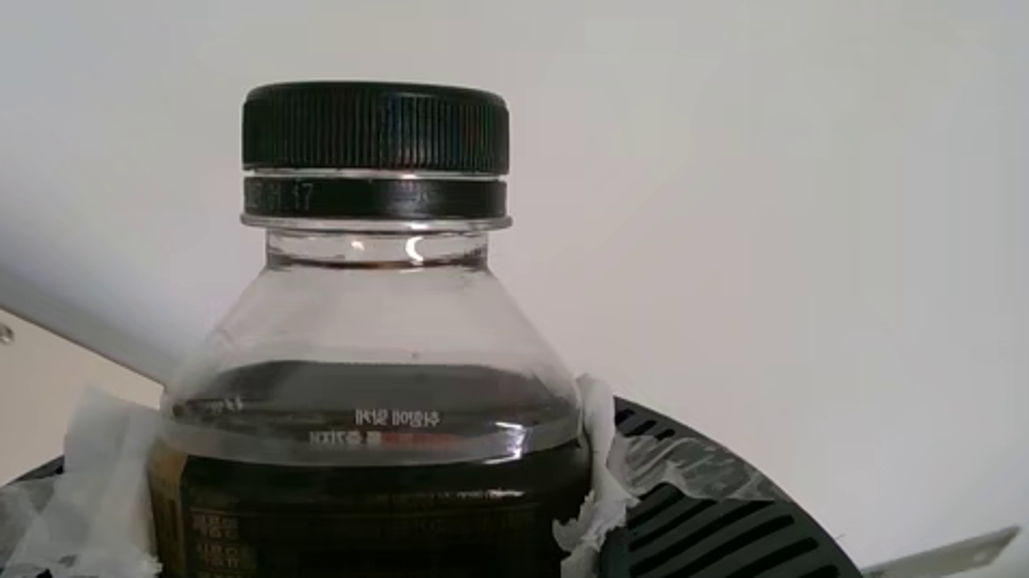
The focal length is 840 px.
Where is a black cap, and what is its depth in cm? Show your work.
Location: (372, 128)
Edges: (375, 83), (375, 218)
Span in pixels = 218 - 83 = 135 px
Real span ≈ 1.6 cm
Depth = focal length * real span / span in pixels = 840 * 1.6 / 135 = 10.0 cm
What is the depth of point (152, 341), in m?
0.648
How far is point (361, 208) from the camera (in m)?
0.100
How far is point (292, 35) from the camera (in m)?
0.438
